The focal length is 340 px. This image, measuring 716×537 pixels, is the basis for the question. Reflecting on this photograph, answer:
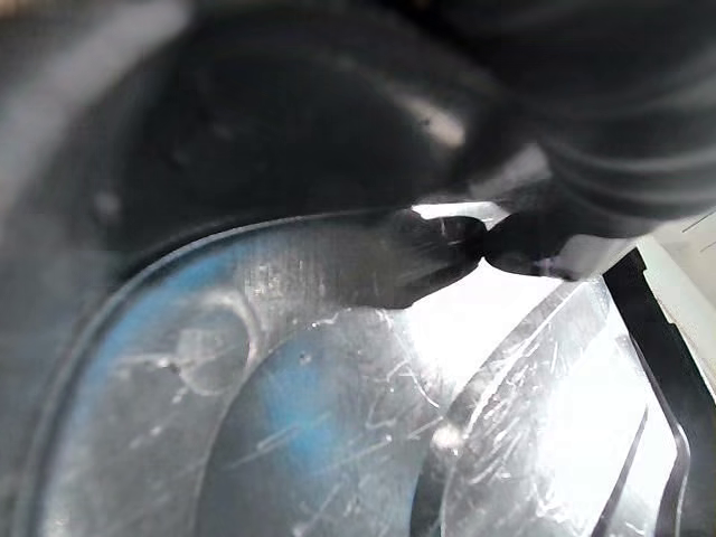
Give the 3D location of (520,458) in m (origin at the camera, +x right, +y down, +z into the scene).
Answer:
(0.039, 0.046, 0.088)

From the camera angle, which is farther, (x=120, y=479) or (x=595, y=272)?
(x=595, y=272)

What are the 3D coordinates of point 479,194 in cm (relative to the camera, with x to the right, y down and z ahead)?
(2.7, -2.1, 8.1)

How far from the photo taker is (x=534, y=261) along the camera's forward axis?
7.4 centimetres

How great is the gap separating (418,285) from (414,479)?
4.1 cm

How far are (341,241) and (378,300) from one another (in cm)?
1.6

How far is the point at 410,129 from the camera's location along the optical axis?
0.212 ft

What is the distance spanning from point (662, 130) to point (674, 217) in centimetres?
1.7

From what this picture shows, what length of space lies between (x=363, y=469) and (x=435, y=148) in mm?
65

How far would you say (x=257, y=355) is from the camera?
6.1 centimetres

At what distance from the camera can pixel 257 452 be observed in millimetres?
56

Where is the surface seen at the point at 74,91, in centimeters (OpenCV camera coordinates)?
(-4.1, -2.6, 4.6)

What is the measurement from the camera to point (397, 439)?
70mm

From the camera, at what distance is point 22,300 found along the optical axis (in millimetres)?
46

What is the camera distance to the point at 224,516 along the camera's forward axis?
51 mm

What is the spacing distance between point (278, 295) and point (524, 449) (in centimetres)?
7.6

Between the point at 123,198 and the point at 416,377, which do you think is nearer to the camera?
the point at 123,198

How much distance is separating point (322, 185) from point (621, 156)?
0.049 m

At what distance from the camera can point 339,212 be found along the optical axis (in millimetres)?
73

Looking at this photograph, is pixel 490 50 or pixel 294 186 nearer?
pixel 490 50

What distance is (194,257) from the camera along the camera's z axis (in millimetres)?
61
